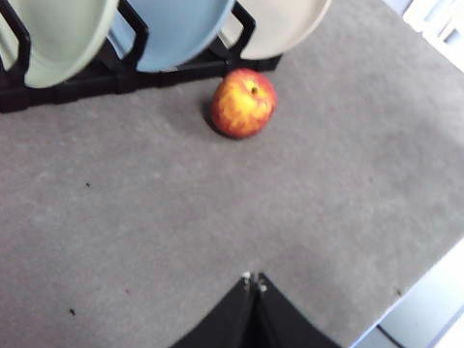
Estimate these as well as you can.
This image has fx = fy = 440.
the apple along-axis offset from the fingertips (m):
0.361
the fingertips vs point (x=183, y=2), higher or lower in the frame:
lower
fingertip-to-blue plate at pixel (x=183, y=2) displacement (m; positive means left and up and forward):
(+0.077, +0.104, +0.410)
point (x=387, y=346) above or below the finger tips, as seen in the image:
below
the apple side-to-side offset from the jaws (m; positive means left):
+0.009
